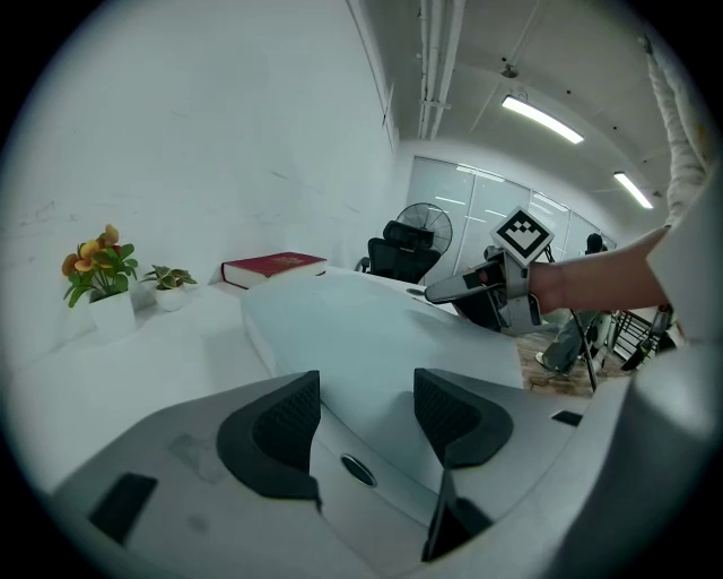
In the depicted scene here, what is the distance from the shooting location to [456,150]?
7.050 ft

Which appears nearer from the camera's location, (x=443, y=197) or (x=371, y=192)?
(x=371, y=192)

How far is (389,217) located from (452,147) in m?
1.66

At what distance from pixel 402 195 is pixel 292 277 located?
2735 millimetres

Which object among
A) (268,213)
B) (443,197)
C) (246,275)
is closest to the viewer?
(246,275)

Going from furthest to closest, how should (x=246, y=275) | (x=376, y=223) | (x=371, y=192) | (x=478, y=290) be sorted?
(x=376, y=223), (x=371, y=192), (x=246, y=275), (x=478, y=290)

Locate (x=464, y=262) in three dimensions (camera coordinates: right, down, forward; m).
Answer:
(1.739, -0.458, 2.663)

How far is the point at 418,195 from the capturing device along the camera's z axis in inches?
99.30

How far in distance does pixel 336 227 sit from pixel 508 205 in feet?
10.15

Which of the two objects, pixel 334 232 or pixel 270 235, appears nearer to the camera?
pixel 270 235

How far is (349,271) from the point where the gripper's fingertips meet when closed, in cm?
57.2

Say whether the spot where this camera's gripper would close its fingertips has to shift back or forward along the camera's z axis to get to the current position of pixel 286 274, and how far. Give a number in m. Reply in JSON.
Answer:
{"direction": "forward", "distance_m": 0.273}

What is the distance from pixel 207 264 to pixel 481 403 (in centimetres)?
49.9

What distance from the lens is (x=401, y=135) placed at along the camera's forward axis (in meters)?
2.24

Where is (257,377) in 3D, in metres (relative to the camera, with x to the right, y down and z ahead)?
(-0.118, 0.097, 0.158)

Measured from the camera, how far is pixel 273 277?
0.34 m

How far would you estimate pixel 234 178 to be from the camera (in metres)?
0.32

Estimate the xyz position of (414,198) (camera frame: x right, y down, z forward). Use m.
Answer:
(0.828, -1.500, 2.550)

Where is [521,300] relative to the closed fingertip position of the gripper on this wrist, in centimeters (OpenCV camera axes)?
(19.0, -4.0, 5.9)

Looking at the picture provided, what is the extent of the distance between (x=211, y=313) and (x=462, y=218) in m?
3.18

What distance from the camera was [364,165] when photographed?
1.15 m

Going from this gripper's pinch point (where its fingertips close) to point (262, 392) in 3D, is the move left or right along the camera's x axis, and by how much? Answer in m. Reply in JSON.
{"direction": "left", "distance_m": 0.050}

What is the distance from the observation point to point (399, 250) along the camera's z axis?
111.4cm

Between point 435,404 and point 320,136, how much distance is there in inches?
34.88

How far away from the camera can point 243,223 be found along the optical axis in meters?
0.39

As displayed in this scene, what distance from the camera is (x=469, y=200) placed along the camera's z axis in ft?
7.75
